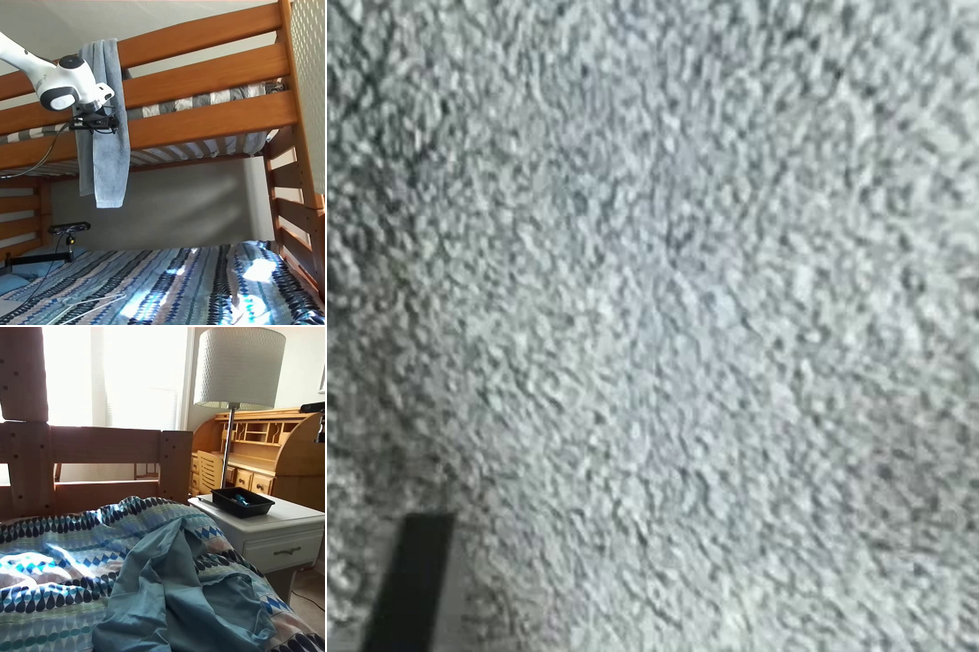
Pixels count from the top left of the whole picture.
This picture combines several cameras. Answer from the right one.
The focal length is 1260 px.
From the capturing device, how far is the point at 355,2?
21.7 centimetres

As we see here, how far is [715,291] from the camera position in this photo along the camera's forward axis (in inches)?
8.13

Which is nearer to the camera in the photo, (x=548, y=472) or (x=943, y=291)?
(x=943, y=291)

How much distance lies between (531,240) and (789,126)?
50 millimetres

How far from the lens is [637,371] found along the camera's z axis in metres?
0.21

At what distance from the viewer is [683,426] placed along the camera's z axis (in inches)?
8.30

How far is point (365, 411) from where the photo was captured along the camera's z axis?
0.22 metres

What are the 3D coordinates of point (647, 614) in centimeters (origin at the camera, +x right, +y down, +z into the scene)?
(-0.1, 5.0, 21.7)

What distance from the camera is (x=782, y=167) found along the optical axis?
0.658 feet

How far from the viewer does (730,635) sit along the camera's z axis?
209 millimetres

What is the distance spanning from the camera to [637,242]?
0.21 metres

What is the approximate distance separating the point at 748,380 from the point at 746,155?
36mm

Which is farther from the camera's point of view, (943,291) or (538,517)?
(538,517)

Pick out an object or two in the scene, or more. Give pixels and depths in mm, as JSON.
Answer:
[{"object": "towel", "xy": [662, 244], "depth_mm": 209}]

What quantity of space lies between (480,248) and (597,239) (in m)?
0.02

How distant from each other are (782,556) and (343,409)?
7.9cm

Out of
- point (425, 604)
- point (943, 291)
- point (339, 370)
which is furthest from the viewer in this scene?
point (339, 370)

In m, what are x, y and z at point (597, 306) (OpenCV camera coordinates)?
(-0.010, -0.003, 0.217)
